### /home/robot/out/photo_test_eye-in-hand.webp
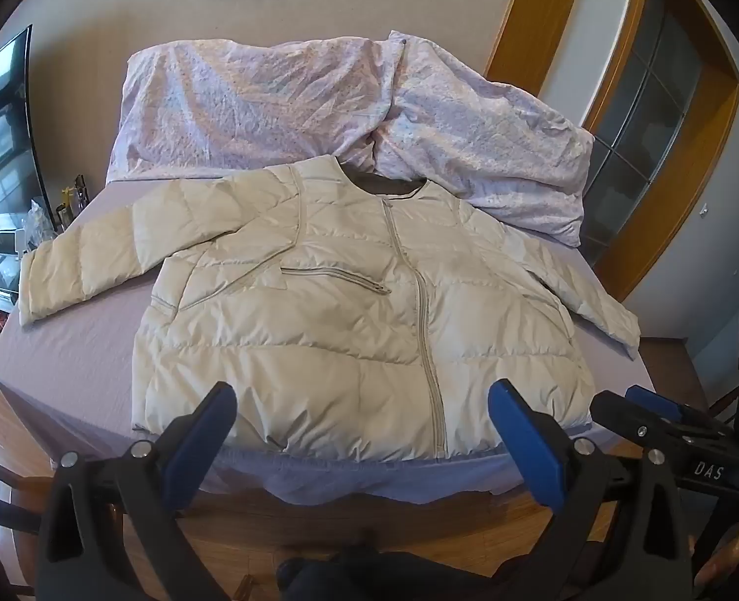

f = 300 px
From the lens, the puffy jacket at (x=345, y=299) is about 30.6 centimetres away.
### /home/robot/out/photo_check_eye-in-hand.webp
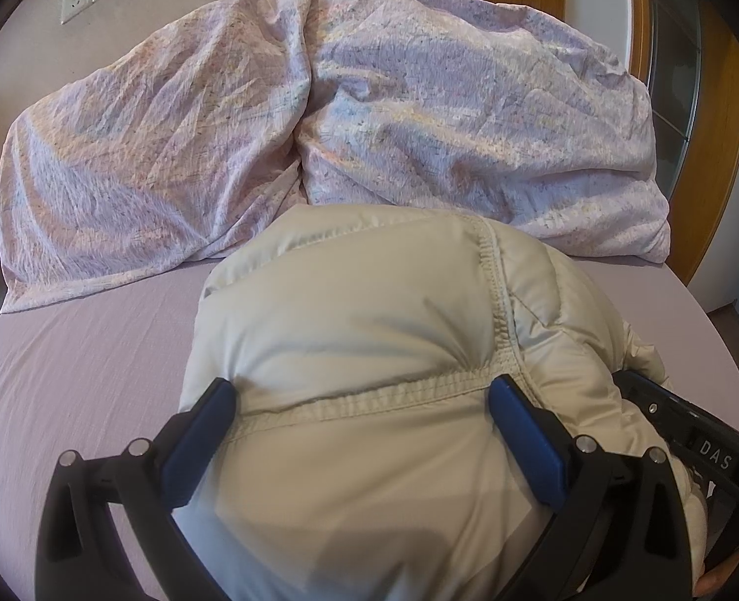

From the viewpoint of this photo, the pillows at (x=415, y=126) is 24.7 centimetres away.
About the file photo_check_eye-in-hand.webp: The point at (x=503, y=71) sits 21.8 centimetres from the camera.
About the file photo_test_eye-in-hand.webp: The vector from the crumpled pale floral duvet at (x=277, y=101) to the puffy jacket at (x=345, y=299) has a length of 42.6 centimetres.
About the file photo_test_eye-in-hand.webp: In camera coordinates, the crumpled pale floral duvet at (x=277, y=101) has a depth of 45.8 centimetres.
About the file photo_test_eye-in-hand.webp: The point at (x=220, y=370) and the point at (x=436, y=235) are 39.6 centimetres apart.
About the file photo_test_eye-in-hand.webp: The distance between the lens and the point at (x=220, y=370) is 22.4 centimetres.
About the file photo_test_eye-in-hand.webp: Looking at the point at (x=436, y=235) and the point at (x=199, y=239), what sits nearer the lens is the point at (x=199, y=239).
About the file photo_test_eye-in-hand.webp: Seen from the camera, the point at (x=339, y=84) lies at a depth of 47.9 centimetres.
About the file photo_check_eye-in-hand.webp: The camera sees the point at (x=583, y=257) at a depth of 32.8 centimetres.
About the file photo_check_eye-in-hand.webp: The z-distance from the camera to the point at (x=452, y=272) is 11.7 centimetres.
